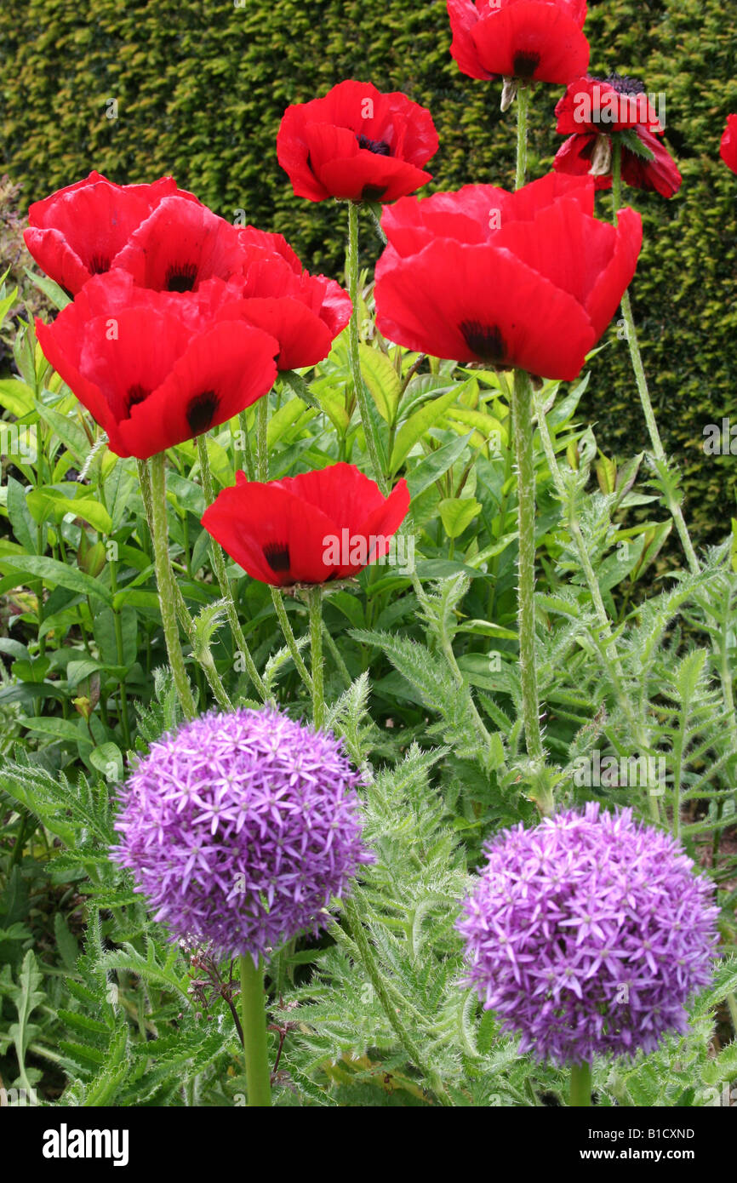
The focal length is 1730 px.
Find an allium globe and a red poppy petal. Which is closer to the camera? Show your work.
Allium globe: pixel (588, 934), depth ≈ 69.3 cm
Red poppy petal: pixel (482, 310), depth ≈ 78.5 cm
Compare the depths: 69.3 < 78.5
Closer to the camera: allium globe
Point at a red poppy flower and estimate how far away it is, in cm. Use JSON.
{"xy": [505, 275], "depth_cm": 76.6}
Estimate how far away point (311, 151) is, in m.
1.100
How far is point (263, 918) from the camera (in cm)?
74.4
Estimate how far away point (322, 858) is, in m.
0.747
